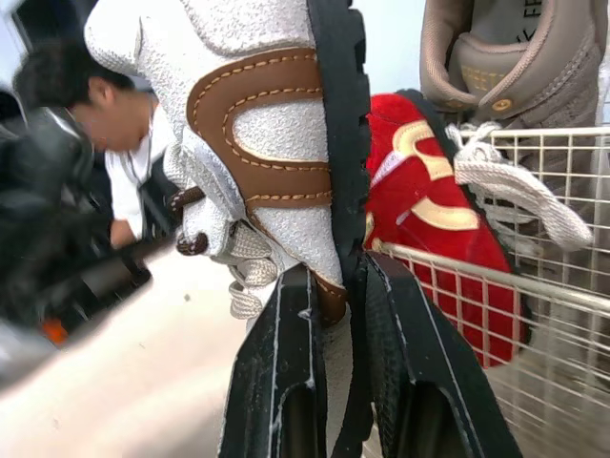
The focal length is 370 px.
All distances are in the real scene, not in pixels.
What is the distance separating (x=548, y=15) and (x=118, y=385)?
426 millimetres

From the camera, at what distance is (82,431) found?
316 millimetres

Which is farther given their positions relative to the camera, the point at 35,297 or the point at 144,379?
the point at 144,379

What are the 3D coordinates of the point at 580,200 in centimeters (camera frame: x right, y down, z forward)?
(13.7, -1.5, 18.2)

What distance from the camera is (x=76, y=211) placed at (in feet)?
0.51

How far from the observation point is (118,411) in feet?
1.07

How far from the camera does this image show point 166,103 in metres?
0.08

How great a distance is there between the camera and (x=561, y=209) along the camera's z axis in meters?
0.16

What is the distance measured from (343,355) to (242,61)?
0.247ft

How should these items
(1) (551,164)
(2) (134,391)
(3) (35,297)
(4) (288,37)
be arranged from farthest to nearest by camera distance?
(2) (134,391) > (1) (551,164) > (3) (35,297) > (4) (288,37)

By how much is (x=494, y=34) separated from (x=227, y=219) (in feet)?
0.67

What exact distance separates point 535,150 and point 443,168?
0.05 meters

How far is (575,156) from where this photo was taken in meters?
0.18

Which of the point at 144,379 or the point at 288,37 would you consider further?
the point at 144,379

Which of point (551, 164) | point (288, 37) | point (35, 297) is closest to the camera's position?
point (288, 37)

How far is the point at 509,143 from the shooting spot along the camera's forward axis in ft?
0.64

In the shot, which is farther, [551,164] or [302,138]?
[551,164]

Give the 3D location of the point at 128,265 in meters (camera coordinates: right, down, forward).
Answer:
(-0.077, 0.015, 0.161)

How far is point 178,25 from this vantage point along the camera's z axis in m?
0.08

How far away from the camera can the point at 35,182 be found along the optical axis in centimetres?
15.0

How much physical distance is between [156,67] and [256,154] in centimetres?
3.0

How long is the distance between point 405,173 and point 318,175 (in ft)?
0.35

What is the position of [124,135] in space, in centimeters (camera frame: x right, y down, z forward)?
(-43.4, -22.9, 89.0)
